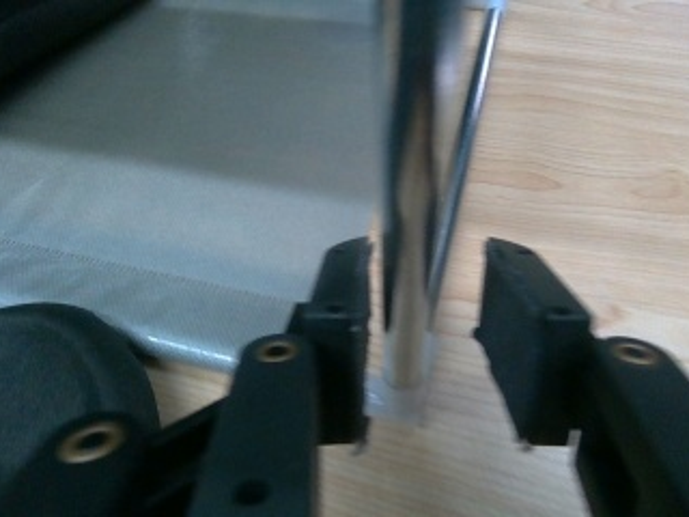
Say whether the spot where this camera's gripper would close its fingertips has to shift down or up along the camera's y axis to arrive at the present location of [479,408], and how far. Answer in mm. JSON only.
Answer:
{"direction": "down", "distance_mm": 39}

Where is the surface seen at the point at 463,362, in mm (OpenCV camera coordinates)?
(38, 33, 147)

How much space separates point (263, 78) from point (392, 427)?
0.192 m

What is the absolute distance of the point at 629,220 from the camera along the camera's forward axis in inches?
6.92

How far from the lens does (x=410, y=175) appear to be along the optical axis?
0.065 meters

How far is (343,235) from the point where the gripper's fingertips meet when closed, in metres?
0.073

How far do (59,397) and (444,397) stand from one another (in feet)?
0.350

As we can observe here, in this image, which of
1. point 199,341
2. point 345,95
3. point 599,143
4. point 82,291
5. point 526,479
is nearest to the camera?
point 526,479

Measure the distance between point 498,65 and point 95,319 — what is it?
0.730 feet

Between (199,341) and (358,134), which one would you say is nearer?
(199,341)

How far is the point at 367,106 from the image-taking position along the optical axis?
0.229m

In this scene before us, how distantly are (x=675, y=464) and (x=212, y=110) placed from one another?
23.4cm

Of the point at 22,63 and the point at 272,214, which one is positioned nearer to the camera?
the point at 272,214

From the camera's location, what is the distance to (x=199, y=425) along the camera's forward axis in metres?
0.068

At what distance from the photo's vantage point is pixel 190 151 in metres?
0.217

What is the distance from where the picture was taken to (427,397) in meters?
0.142

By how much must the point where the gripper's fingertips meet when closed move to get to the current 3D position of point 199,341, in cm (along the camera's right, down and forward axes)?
(-6.3, 2.0, 4.1)

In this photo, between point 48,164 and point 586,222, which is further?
point 48,164

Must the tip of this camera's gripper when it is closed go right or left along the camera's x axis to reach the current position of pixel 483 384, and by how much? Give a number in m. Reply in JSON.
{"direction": "right", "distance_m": 0.026}

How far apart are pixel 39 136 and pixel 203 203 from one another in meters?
0.100

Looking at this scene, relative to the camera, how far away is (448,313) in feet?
0.520

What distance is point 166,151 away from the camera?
219 mm

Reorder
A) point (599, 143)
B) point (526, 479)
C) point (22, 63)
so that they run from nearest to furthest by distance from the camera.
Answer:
point (526, 479) < point (599, 143) < point (22, 63)

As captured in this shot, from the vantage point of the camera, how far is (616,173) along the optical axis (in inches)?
7.55

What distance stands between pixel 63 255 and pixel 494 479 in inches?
6.72

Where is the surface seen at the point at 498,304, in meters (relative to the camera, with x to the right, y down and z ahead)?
(0.029, 0.009, 0.087)

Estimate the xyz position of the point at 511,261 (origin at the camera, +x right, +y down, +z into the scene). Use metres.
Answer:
(0.033, 0.001, 0.089)
